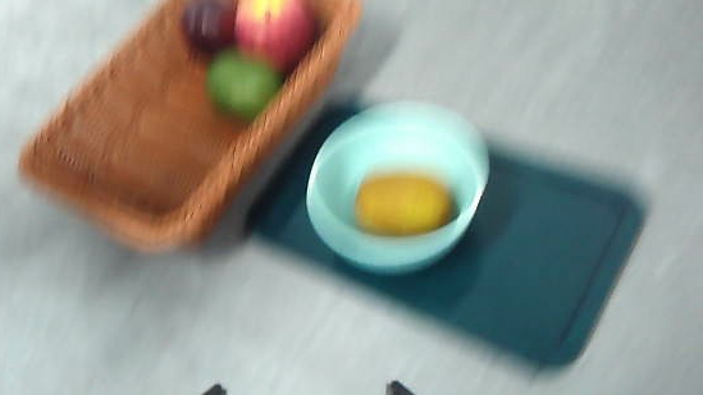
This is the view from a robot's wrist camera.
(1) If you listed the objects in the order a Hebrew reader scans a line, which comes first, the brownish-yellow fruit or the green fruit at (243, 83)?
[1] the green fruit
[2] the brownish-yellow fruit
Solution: 2
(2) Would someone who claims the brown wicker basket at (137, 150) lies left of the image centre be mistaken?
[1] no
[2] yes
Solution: 1
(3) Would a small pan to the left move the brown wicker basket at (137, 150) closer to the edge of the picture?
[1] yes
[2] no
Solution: 2
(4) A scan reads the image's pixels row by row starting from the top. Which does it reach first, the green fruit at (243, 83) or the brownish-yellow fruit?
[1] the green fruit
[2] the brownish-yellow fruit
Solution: 1
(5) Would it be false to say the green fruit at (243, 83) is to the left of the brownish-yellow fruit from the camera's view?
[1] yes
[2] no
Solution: 2
